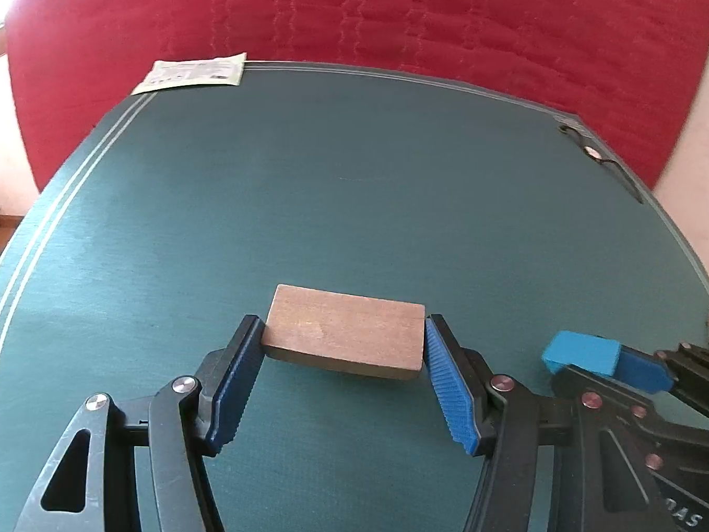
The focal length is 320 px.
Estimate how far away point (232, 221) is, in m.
0.193
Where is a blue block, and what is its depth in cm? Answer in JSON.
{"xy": [582, 353], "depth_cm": 11.6}
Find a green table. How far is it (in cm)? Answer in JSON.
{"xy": [344, 183], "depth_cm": 23.3}
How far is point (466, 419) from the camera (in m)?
0.068
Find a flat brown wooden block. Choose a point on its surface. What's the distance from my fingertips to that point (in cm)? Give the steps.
Where the fingertips would meet: pixel (345, 321), depth ≈ 13.1 cm
Flat brown wooden block: pixel (344, 338), depth ≈ 11.1 cm
Ahead = object depth − fingertip depth = 11.1 − 13.1 = -2.0 cm
Right of the fingertips ≈ 0.0 cm
Down from the fingertips ≈ 0.1 cm
Straight-line distance = √(ahead² + right² + down²) = √((-2.0)² + 0.0² + 0.1²) = 2.0 cm
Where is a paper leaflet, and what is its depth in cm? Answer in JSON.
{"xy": [193, 73], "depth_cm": 35.0}
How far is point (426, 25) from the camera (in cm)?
41.0
